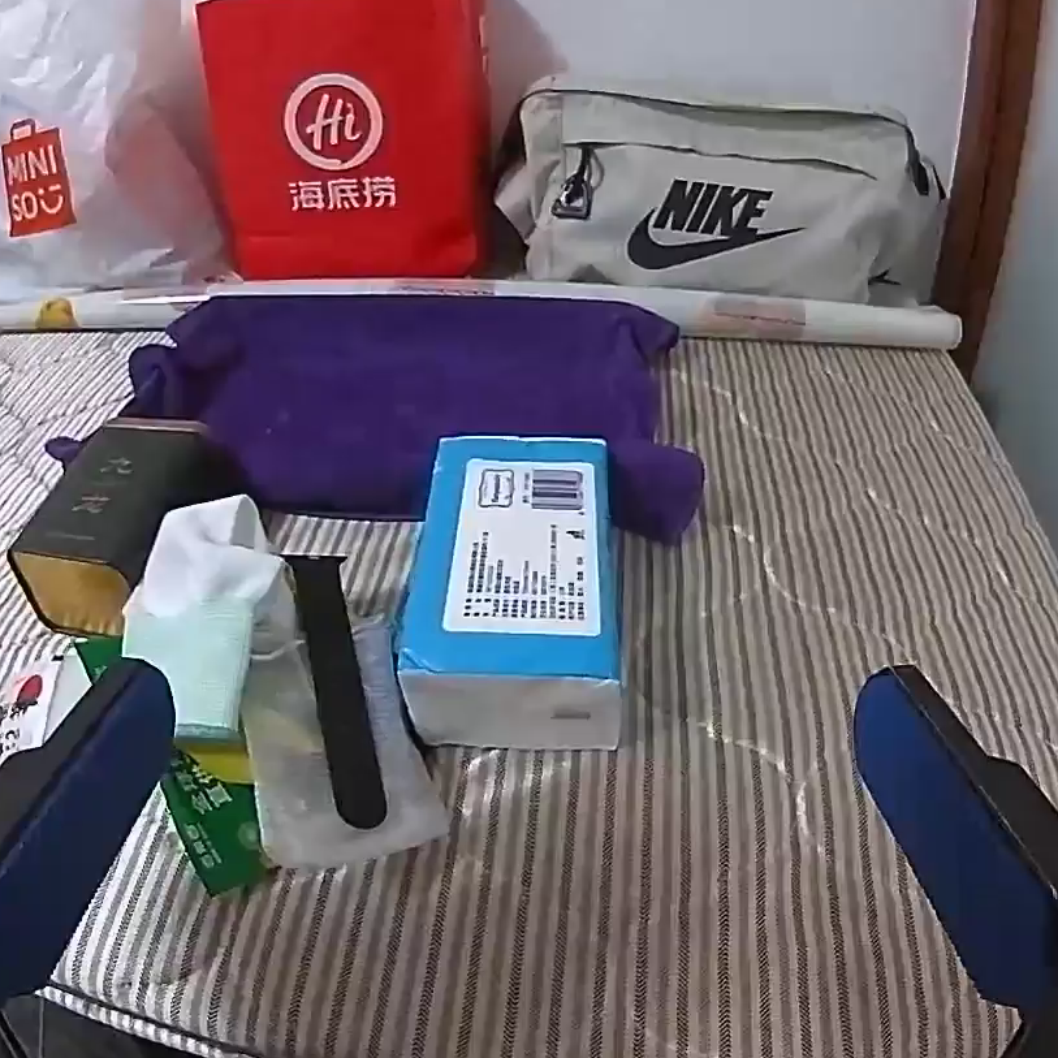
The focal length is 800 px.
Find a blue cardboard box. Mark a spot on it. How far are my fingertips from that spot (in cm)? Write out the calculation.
Where the fingertips would meet: pixel (522, 658), depth ≈ 12.9 cm
Blue cardboard box: pixel (509, 634), depth ≈ 32.0 cm
Ahead = object depth - fingertip depth = 32.0 - 12.9 = 19.1 cm
Right of the fingertips ≈ -0.4 cm
Down from the fingertips ≈ 4.4 cm
Distance = √(ahead² + right² + down²) = √(19.1² + (-0.4)² + 4.4²) = 19.6 cm
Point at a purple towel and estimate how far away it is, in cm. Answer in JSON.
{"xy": [336, 400], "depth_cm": 56.3}
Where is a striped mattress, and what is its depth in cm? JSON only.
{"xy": [676, 928], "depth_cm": 26.9}
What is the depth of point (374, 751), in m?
0.302
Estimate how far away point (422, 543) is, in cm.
36.6
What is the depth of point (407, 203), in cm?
66.5
